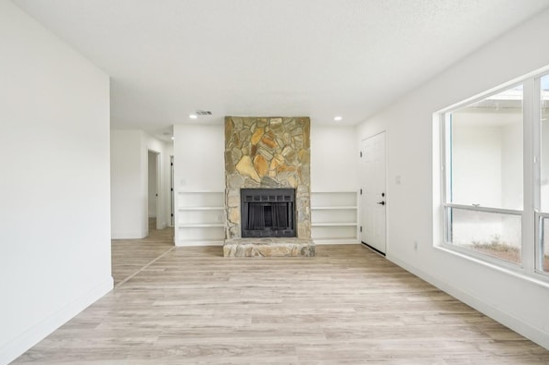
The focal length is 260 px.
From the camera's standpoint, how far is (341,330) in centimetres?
214

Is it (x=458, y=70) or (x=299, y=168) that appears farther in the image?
(x=299, y=168)

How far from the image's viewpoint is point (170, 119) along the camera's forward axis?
15.9 feet

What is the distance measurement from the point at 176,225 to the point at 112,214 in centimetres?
171

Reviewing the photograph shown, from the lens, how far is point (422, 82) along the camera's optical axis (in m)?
3.17

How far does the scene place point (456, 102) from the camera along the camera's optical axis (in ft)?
8.93

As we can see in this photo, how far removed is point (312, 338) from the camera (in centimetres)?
202

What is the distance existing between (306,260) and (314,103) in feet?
7.97

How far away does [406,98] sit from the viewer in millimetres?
3624

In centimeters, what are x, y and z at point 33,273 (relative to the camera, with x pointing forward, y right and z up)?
(192, -177, -67)

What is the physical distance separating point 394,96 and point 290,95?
1467mm

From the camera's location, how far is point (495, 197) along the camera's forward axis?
2.46 meters

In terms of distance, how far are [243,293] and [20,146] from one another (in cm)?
231

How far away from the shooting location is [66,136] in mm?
2264

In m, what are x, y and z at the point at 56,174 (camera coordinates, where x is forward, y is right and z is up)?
(2.14, -1.79, 0.07)

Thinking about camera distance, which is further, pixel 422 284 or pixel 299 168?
pixel 299 168

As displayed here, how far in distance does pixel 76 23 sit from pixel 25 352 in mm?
2413

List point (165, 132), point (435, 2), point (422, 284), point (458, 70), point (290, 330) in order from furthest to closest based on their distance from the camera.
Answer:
1. point (165, 132)
2. point (422, 284)
3. point (458, 70)
4. point (290, 330)
5. point (435, 2)

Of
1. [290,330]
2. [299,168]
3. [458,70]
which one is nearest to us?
[290,330]

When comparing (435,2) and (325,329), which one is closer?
(435,2)

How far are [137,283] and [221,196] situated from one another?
2.43 meters

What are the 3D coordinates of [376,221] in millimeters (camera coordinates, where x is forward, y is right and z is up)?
(4674, 1802, -689)

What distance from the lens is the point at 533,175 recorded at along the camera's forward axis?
6.69ft
